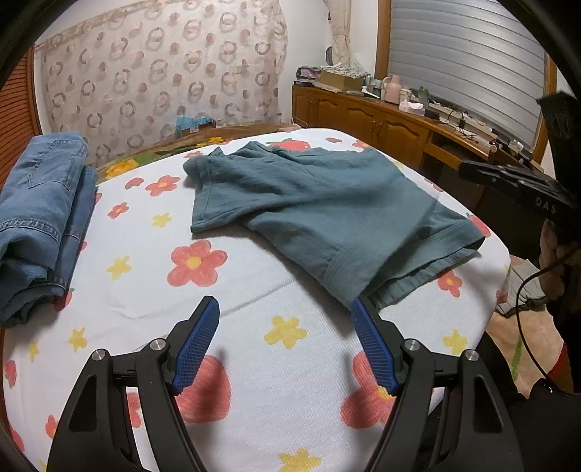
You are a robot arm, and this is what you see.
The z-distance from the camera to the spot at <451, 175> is 100.0 cm.
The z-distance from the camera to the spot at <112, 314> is 13.4 cm.
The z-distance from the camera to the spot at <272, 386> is 11.3 cm.
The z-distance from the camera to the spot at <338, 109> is 142.9 cm.
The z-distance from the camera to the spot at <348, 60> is 138.0 cm.
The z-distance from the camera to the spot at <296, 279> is 17.0 cm.
